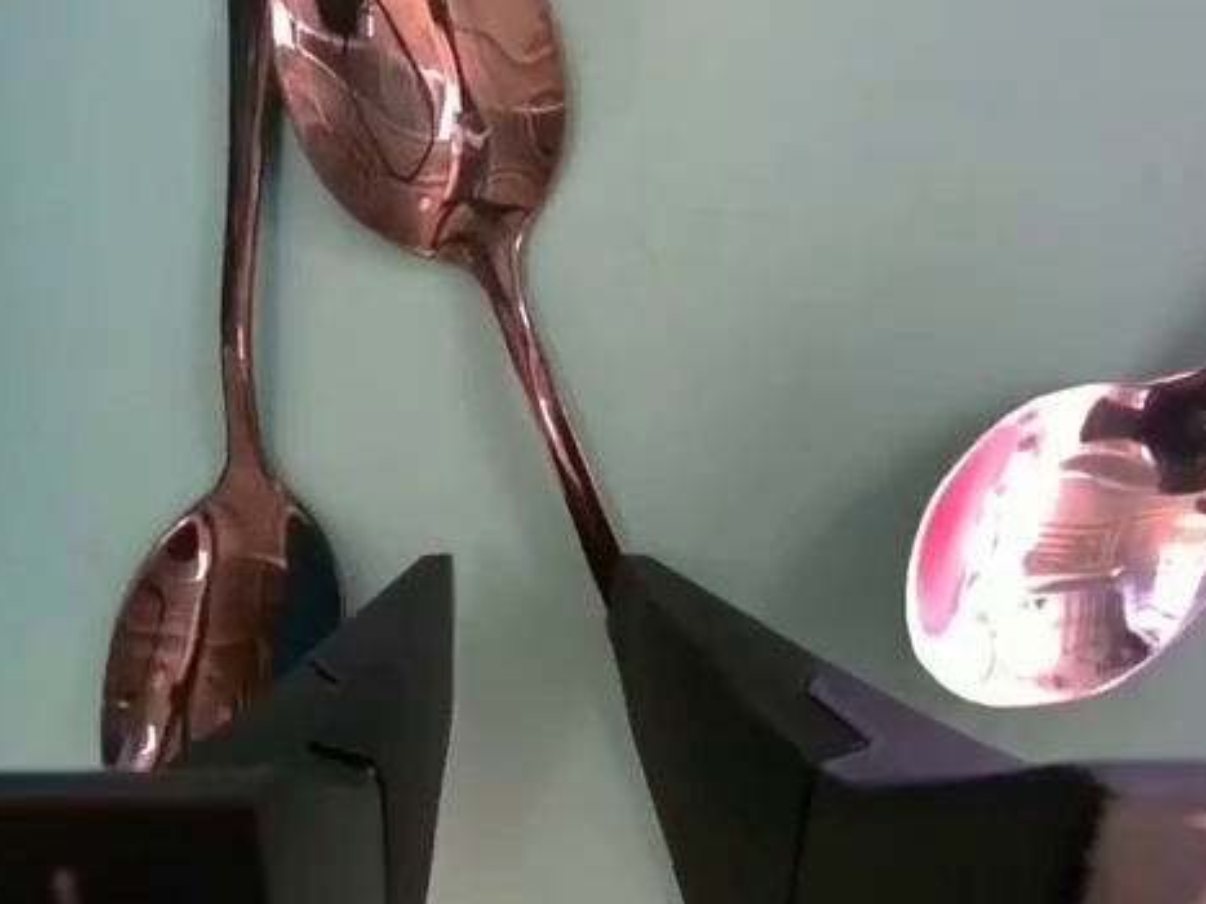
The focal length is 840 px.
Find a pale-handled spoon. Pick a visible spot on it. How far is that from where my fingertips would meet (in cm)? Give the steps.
Where the fingertips would meet: at (561, 608), depth ≈ 10.9 cm
Pale-handled spoon: at (1075, 551), depth ≈ 9.4 cm
Forward = object depth - fingertip depth = 9.4 - 10.9 = -1.5 cm
Right of the fingertips ≈ 5.7 cm
Down from the fingertips ≈ -0.9 cm
Total distance = √(forward² + right² + down²) = √((-1.5)² + 5.7² + (-0.9)²) = 6.0 cm
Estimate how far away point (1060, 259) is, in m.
0.103
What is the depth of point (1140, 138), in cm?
10.1
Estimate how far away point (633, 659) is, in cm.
9.8
